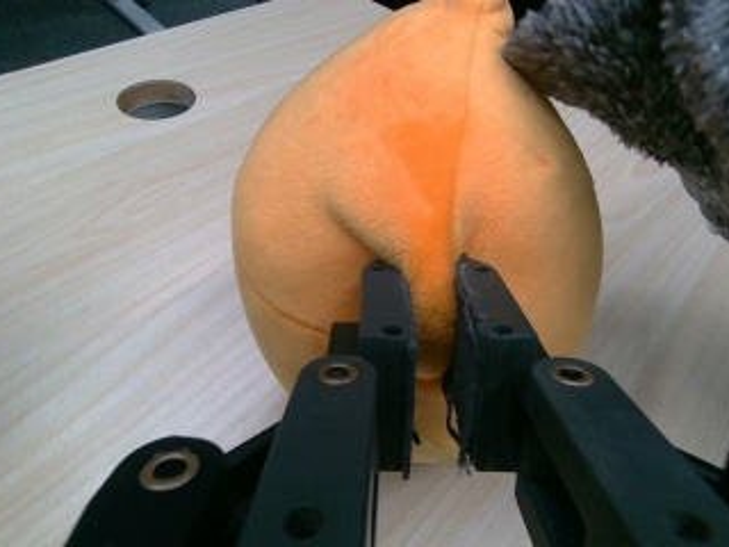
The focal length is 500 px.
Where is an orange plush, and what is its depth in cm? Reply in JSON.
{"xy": [413, 165], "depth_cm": 10.2}
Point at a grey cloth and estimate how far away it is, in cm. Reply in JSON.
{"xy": [718, 80], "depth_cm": 11.6}
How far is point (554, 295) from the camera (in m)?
0.120
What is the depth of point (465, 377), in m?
0.083
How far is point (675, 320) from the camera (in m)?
0.255
